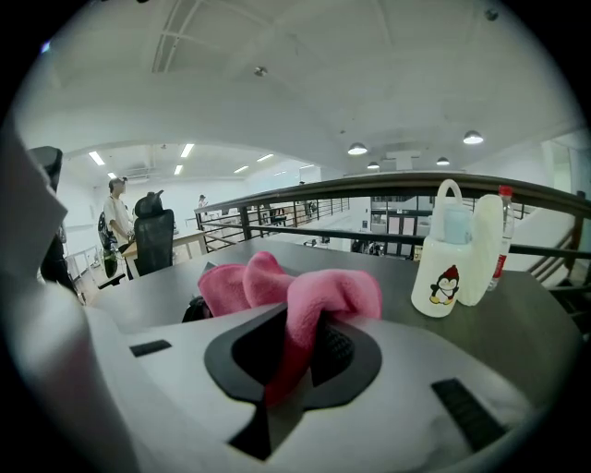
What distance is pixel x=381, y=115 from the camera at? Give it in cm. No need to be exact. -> 291
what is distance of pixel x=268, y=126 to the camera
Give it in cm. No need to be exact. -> 261
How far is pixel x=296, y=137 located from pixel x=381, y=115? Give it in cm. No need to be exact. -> 261
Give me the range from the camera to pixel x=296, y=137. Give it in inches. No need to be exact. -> 132
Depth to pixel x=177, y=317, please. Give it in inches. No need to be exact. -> 8
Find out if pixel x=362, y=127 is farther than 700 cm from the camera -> no
